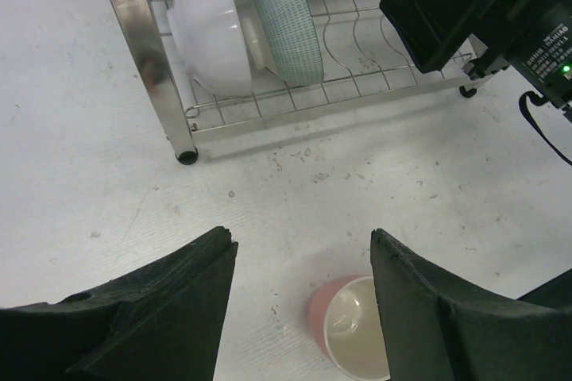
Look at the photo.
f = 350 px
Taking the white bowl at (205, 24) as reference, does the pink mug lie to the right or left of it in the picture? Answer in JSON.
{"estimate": "right"}
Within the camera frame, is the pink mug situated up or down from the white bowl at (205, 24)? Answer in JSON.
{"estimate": "down"}
